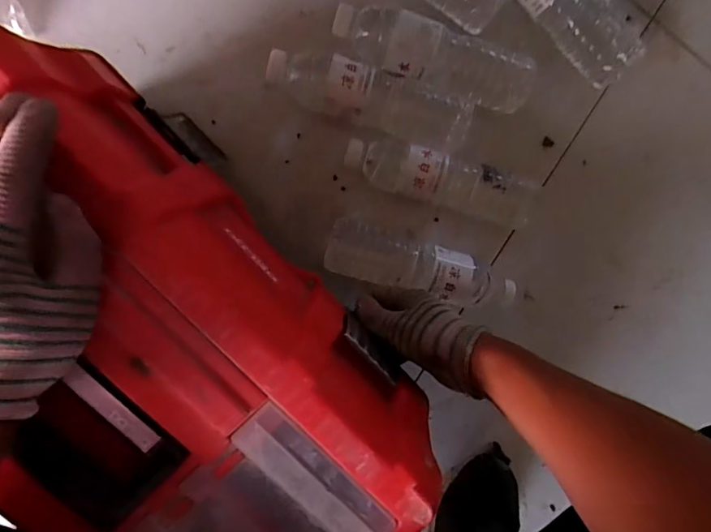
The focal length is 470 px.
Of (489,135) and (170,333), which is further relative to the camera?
(489,135)

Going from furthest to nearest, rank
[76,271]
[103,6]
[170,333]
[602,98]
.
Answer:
[602,98], [103,6], [170,333], [76,271]

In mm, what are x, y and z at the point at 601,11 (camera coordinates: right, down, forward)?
(267, -276, 508)

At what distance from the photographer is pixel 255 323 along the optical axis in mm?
305

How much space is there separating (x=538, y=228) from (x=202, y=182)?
39.0cm

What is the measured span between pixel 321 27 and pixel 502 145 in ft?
0.807

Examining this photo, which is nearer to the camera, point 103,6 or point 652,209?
point 103,6

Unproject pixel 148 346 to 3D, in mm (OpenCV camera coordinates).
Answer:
(-130, 51, 293)

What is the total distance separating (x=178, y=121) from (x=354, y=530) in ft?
1.313

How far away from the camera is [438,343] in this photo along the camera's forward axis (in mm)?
396

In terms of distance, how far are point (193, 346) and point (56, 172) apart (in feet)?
0.435

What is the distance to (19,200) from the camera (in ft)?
0.768

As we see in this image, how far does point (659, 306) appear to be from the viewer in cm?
60.1

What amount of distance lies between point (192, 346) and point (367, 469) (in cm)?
14.4

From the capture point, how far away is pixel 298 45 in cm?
51.2

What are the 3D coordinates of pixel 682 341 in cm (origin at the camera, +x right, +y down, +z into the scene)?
(42.6, 9.9, 60.9)

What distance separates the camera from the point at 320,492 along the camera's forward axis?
31.7cm

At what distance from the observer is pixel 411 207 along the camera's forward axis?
0.557 meters

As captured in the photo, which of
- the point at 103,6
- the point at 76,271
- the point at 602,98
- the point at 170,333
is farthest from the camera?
the point at 602,98

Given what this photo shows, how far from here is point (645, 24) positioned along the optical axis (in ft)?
1.815

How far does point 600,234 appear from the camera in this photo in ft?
1.904

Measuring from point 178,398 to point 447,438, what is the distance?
0.405 meters

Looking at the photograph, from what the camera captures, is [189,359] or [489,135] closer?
[189,359]
